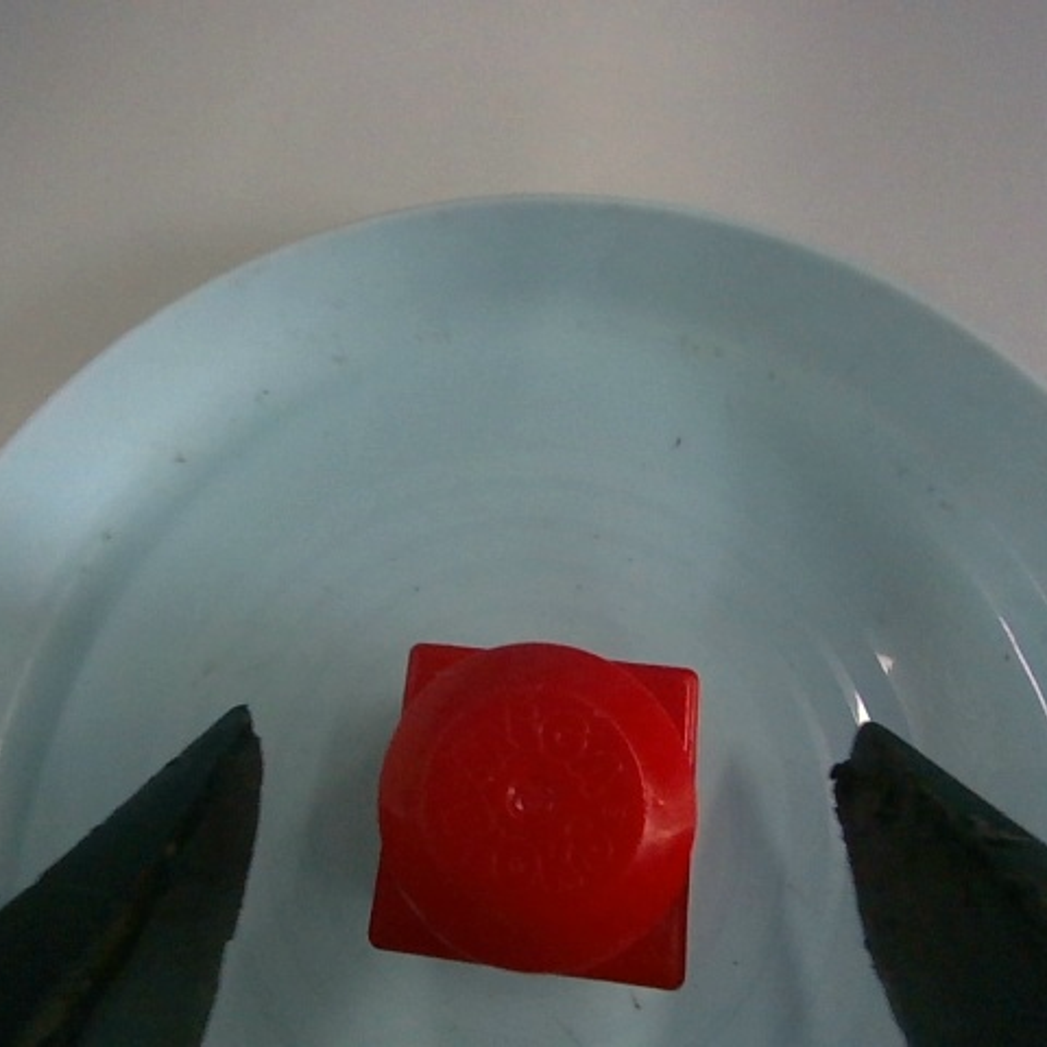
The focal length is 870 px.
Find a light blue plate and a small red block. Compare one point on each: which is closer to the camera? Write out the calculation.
Light blue plate: at (624, 430), depth ≈ 14.0 cm
Small red block: at (537, 773), depth ≈ 7.9 cm
Depths: 7.9 < 14.0
Closer to the camera: small red block
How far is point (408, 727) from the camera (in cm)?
8.1
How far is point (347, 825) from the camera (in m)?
0.124
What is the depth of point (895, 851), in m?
0.085
